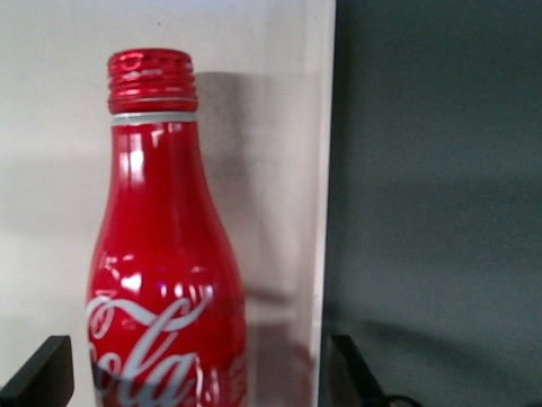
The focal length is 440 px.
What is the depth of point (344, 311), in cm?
16.6
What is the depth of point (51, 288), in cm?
18.6
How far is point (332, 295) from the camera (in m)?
0.166
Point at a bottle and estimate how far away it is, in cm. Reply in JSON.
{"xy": [166, 298], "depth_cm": 12.2}
